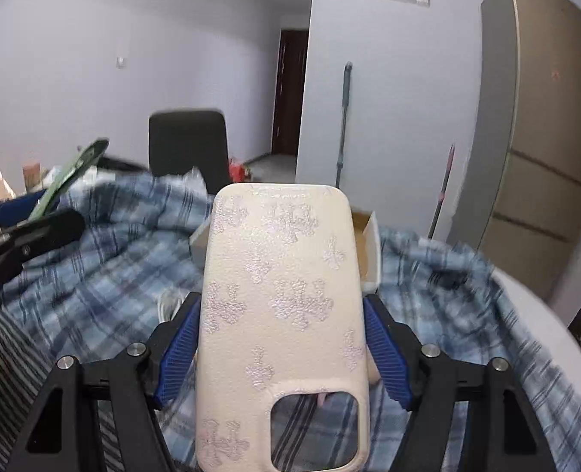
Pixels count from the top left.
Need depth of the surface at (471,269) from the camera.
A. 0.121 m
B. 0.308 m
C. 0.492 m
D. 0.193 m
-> B.
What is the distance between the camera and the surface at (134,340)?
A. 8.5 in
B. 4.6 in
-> A.
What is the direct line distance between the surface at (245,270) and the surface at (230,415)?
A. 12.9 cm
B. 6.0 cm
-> B.
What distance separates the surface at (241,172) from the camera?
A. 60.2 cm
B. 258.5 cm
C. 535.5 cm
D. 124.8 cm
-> B.
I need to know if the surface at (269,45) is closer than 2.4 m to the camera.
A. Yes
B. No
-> B.
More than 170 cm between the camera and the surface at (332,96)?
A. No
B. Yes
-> A.
